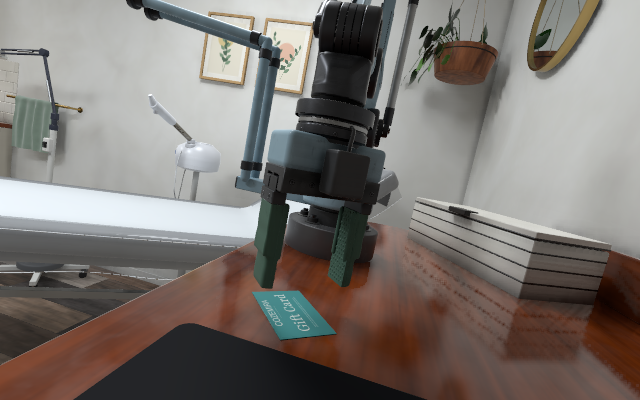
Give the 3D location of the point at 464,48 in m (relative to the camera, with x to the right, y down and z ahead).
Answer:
(0.635, -0.666, 1.392)

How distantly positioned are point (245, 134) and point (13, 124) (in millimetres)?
1708

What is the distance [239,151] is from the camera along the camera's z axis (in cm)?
200.1

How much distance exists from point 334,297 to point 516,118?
1.212m

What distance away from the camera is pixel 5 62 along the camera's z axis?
233.3cm

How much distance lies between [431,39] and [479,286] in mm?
1319

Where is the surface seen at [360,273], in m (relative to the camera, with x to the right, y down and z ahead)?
(0.058, 0.106, 0.456)

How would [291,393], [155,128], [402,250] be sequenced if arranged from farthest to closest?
[155,128] > [402,250] > [291,393]

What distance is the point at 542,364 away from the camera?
0.299 m

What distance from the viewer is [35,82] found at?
2294 mm

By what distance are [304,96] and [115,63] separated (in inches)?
53.15

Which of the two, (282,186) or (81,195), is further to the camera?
(81,195)

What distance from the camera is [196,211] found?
1393mm

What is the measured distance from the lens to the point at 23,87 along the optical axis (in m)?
2.320

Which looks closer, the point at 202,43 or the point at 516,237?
the point at 516,237

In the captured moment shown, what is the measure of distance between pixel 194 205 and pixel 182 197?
2.259 ft

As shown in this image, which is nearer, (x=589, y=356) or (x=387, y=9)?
(x=589, y=356)

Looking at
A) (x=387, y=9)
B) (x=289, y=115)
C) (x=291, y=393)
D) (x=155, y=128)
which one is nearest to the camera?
(x=291, y=393)

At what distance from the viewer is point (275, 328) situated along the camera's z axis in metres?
0.268

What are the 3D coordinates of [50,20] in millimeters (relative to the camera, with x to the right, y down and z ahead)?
(-1892, -1260, 2224)

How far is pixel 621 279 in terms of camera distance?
0.520 m

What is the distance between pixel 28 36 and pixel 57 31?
0.261 m

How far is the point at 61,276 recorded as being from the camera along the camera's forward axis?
206.1cm
